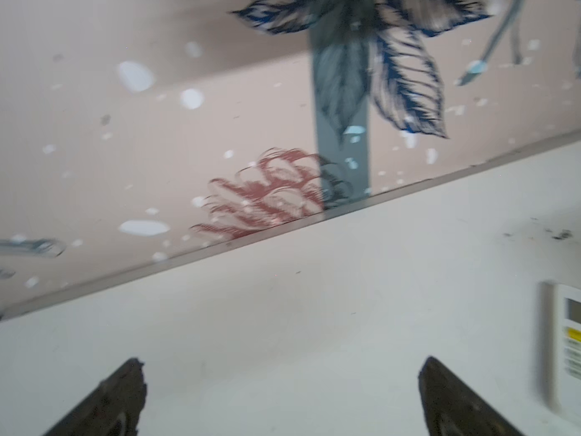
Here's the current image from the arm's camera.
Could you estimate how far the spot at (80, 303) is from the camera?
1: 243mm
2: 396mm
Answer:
2
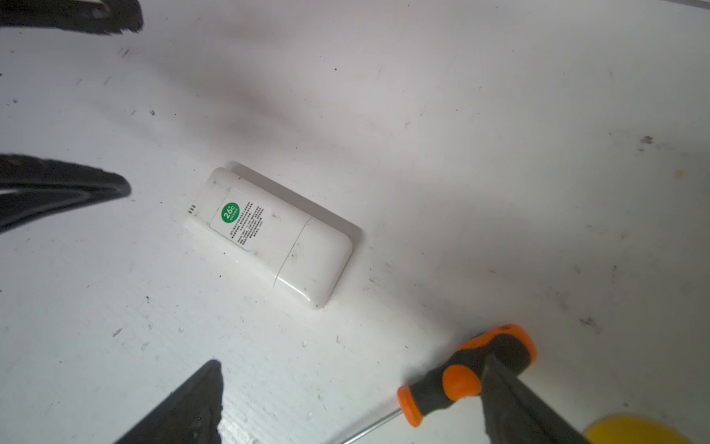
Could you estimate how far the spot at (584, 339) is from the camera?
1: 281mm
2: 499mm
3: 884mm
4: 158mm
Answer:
4
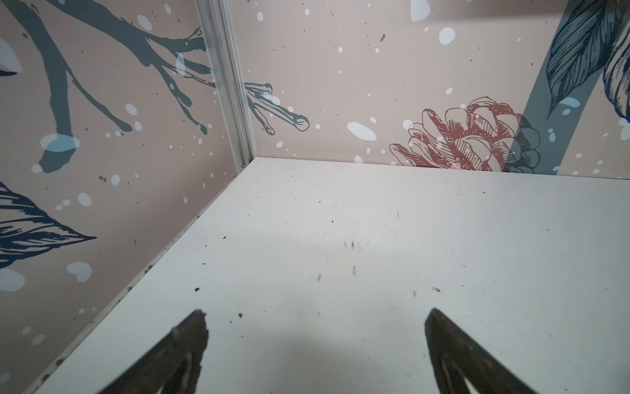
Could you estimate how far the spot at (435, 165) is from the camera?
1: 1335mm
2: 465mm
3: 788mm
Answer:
2
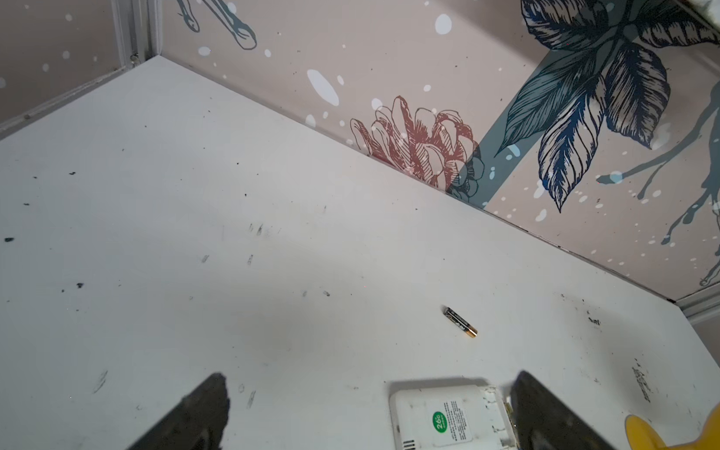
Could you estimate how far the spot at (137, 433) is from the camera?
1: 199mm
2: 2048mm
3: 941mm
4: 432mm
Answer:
1
